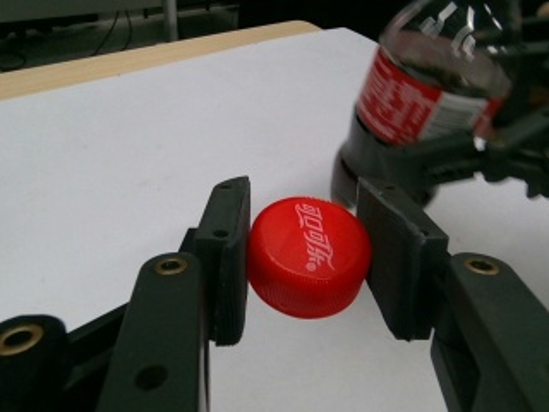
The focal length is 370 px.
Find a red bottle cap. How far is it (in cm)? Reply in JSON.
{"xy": [307, 254], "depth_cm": 9.1}
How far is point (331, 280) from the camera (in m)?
0.088
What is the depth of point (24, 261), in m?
0.248
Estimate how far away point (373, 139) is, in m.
0.188
